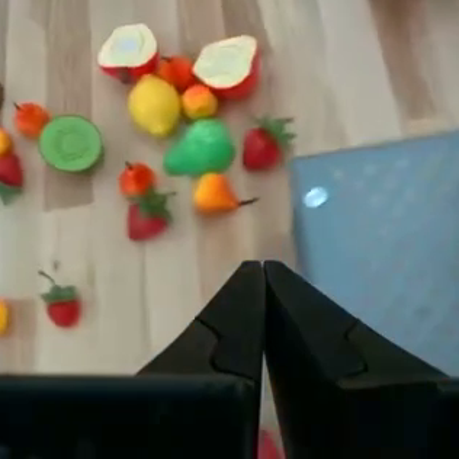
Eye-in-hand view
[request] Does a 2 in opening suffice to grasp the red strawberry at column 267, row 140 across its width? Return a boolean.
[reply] true
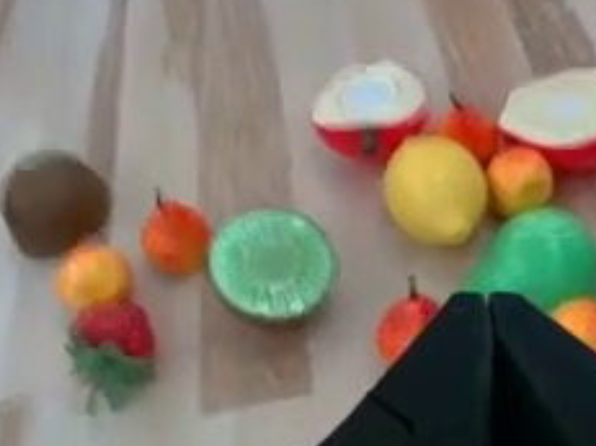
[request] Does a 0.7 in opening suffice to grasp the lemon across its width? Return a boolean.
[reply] false
